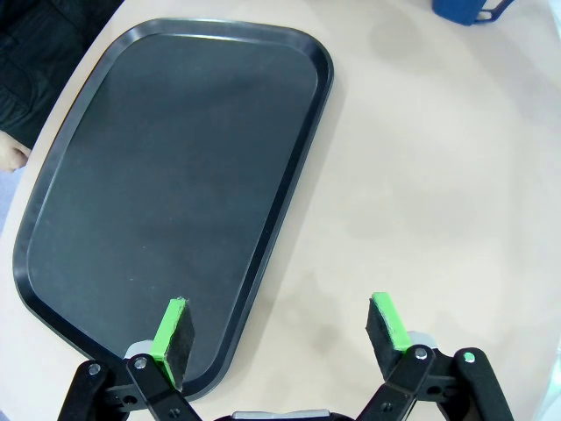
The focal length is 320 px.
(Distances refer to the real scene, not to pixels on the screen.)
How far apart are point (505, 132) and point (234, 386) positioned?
1.060 feet

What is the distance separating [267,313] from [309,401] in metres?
0.076

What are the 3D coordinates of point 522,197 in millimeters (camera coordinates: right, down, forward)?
(216, -16, 222)

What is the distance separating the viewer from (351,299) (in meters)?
0.225

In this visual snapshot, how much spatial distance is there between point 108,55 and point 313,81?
244mm

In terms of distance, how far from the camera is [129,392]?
0.086m

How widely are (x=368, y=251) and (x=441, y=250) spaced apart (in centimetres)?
5.9

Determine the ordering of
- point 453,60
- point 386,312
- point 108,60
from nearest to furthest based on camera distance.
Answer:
point 386,312, point 453,60, point 108,60

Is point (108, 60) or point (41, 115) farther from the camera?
point (41, 115)

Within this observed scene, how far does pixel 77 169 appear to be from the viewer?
0.915 ft

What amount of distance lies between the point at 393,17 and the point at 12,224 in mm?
493

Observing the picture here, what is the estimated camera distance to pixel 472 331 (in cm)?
20.6

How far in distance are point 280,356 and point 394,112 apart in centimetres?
22.0

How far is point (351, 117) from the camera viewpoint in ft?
0.841

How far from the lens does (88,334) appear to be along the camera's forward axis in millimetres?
239

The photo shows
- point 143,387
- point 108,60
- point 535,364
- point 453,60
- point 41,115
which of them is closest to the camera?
point 143,387

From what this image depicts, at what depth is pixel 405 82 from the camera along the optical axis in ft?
0.847

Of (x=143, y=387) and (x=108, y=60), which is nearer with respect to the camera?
(x=143, y=387)

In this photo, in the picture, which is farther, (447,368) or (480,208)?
(480,208)

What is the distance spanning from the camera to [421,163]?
24.0 cm

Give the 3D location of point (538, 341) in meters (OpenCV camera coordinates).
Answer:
(0.226, 0.109, 0.193)

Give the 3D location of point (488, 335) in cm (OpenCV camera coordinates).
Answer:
(16.8, 9.6, 20.3)

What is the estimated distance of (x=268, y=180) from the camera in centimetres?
24.9
